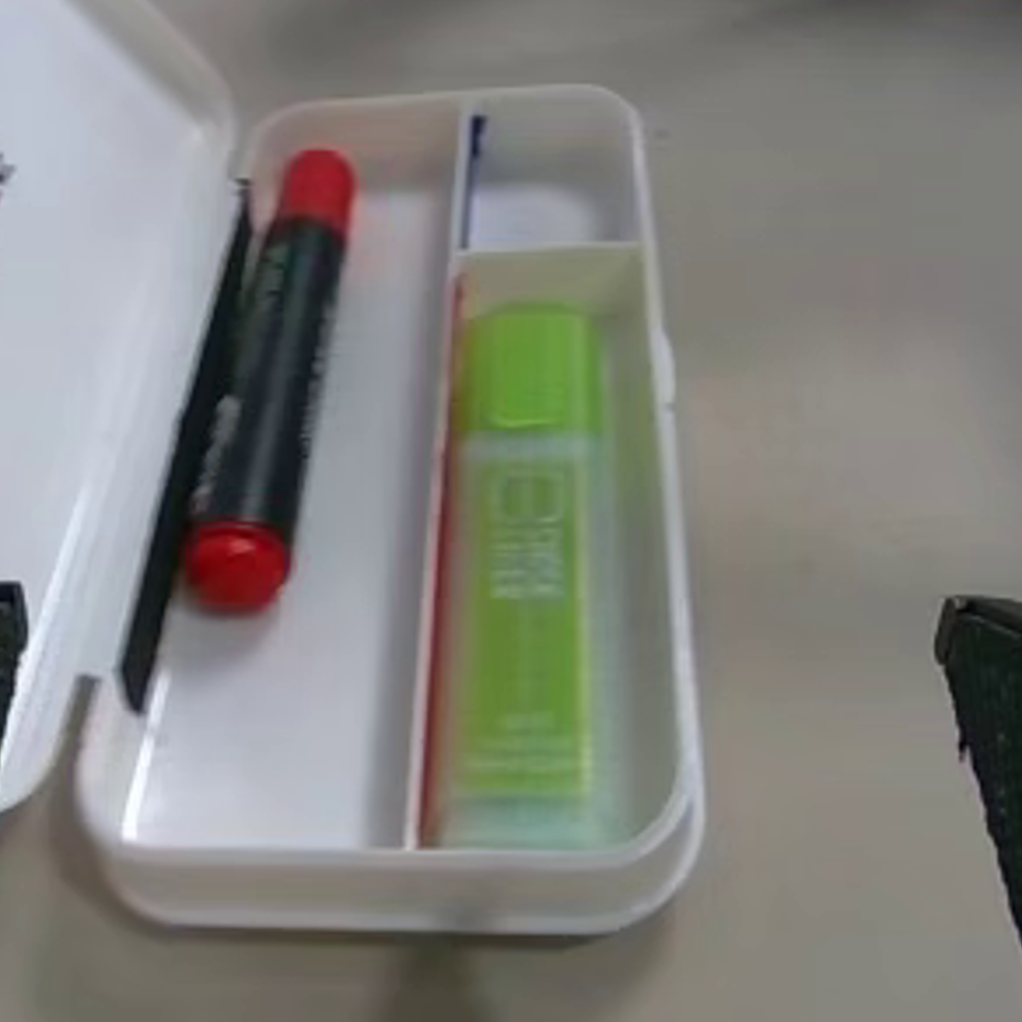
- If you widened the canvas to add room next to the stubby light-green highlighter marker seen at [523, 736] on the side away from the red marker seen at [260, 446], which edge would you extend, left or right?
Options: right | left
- right
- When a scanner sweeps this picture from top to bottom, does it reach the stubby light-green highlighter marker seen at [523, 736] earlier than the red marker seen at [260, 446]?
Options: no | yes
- no
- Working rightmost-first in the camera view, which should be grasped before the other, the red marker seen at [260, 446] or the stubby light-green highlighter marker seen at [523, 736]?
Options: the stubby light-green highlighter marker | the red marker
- the stubby light-green highlighter marker
